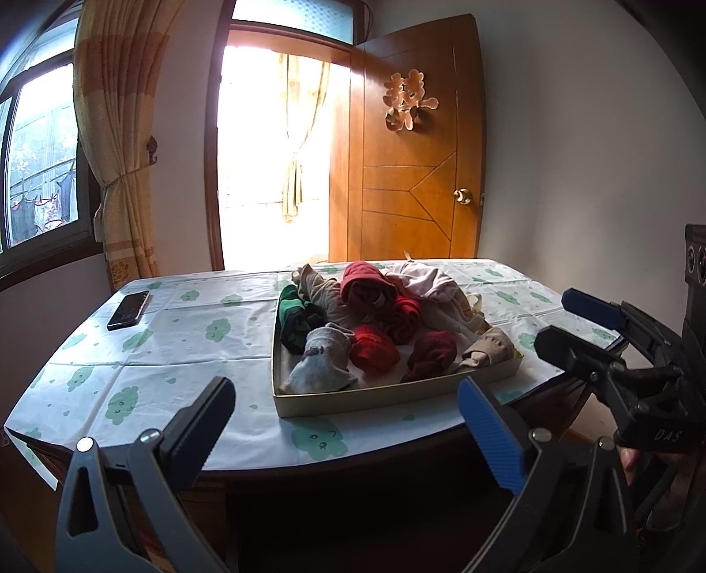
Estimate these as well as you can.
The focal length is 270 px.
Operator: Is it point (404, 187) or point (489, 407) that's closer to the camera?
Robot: point (489, 407)
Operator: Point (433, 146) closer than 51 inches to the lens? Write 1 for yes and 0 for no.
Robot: 1
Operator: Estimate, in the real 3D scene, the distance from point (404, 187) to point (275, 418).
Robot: 47.3 inches
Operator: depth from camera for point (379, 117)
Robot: 45.1 inches
